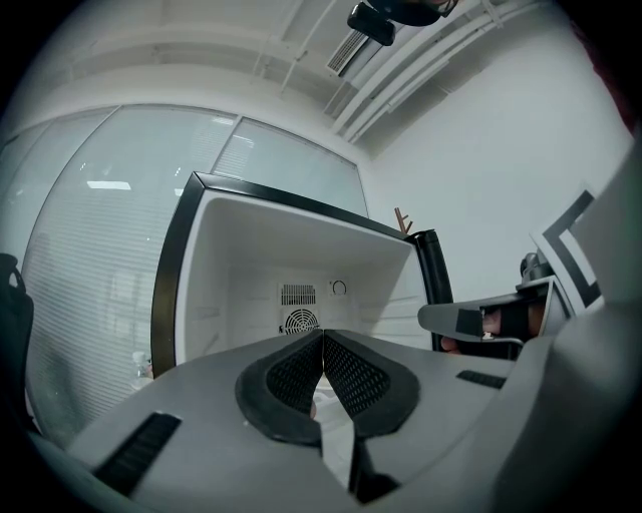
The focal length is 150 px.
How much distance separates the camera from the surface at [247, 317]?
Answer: 276 mm
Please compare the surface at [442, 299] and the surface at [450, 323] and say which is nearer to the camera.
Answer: the surface at [450, 323]
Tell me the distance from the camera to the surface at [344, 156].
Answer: 1208 mm
